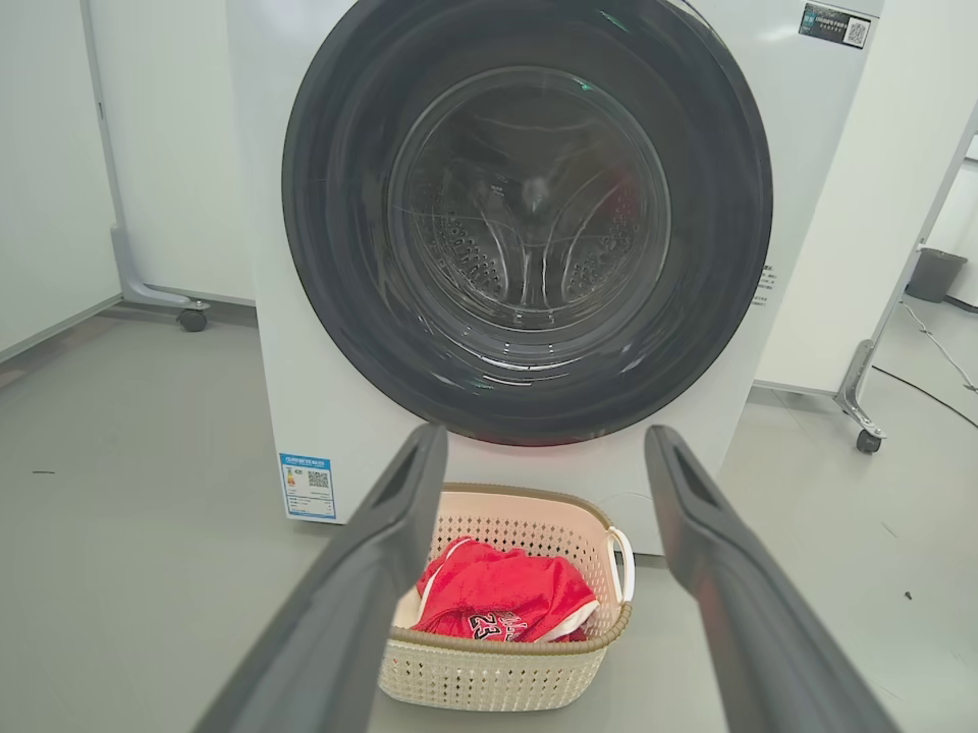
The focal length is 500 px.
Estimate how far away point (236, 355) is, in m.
1.02
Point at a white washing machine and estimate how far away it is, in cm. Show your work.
Location: (538, 164)
Opposite edges: (256, 276), (788, 276)
Apparent size = 788 - 256 = 532 px
Physical size ≈ 53.8 cm
Depth = focal length × physical size / apparent size = 500 × 53.8 / 532 = 50.6 cm
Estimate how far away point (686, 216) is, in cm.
46.4
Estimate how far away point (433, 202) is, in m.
0.48
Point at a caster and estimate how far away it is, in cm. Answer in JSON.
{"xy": [189, 319], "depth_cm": 107.8}
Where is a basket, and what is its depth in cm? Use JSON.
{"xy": [452, 673], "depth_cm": 43.4}
